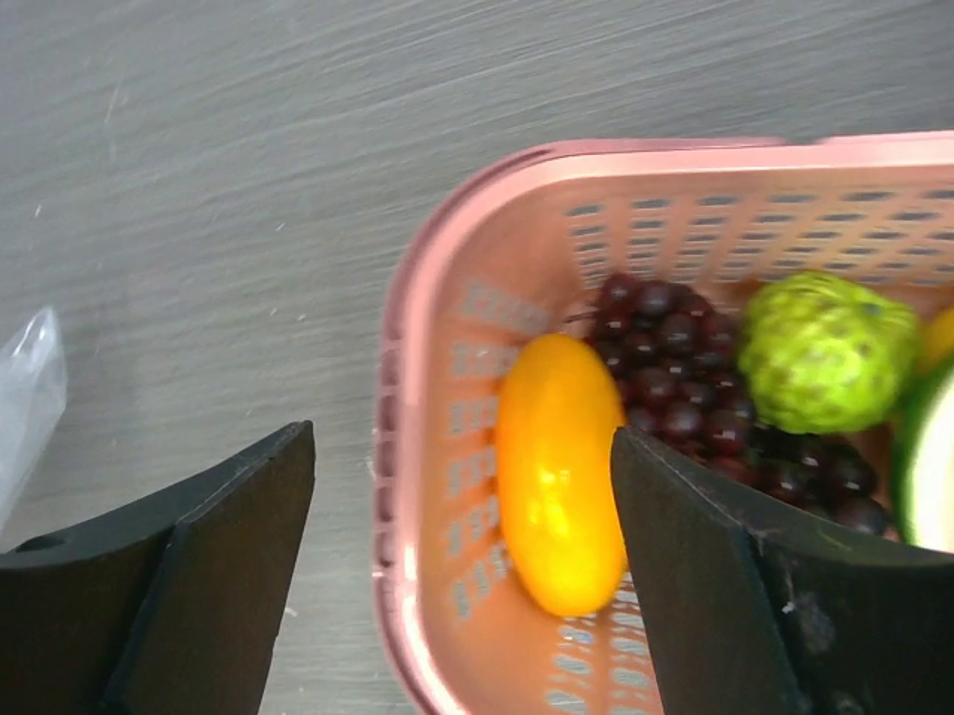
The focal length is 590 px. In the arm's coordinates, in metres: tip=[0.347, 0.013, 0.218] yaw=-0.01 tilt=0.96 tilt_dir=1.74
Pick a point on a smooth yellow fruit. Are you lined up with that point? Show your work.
Smooth yellow fruit: pixel (561, 416)
Going straight down, the gripper lands at: (517, 421)
Error right in the image ≈ 0.017 m
Error up in the image ≈ 0.002 m
Image right, in the arm's axes = (cos(yaw), sin(yaw)) = (cos(-0.01), sin(-0.01)) = (1.000, -0.010)
Image up, in the arm's axes = (-sin(yaw), cos(yaw)) = (0.010, 1.000)
Move = error right * image right + error up * image up = 0.017 * (1.000, -0.010) + 0.002 * (0.010, 1.000) = (0.017, 0.002) m
New position = tip + move = (0.347, 0.013) + (0.017, 0.002) = (0.364, 0.015) m
Distance to move = sqrt(0.017^2 + 0.002^2) = 0.017 m
Lined up (within 0.02 m)? 0.017 < 0.02, so yes
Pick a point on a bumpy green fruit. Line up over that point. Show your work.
Bumpy green fruit: pixel (829, 349)
Going straight down, the gripper lands at: (517, 421)
Error right in the image ≈ 0.123 m
Error up in the image ≈ 0.029 m
Image right, in the arm's axes = (cos(yaw), sin(yaw)) = (cos(-0.01), sin(-0.01)) = (1.000, -0.010)
Image up, in the arm's axes = (-sin(yaw), cos(yaw)) = (0.010, 1.000)
Move = error right * image right + error up * image up = 0.123 * (1.000, -0.010) + 0.029 * (0.010, 1.000) = (0.123, 0.028) m
New position = tip + move = (0.347, 0.013) + (0.123, 0.028) = (0.470, 0.041) m
Distance to move = sqrt(0.123^2 + 0.028^2) = 0.126 m
Lined up before the move (within 0.02 m)? 0.126 >= 0.02, so no
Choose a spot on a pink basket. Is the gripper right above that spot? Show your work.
Pink basket: pixel (723, 215)
Going straight down, the gripper lands at: (517, 421)
Error right in the image ≈ 0.076 m
Error up in the image ≈ 0.074 m
Image right, in the arm's axes = (cos(yaw), sin(yaw)) = (cos(-0.01), sin(-0.01)) = (1.000, -0.010)
Image up, in the arm's axes = (-sin(yaw), cos(yaw)) = (0.010, 1.000)
Move = error right * image right + error up * image up = 0.076 * (1.000, -0.010) + 0.074 * (0.010, 1.000) = (0.077, 0.073) m
New position = tip + move = (0.347, 0.013) + (0.077, 0.073) = (0.424, 0.086) m
Distance to move = sqrt(0.077^2 + 0.073^2) = 0.106 m
Lined up (within 0.02 m)? 0.106 >= 0.02, so no
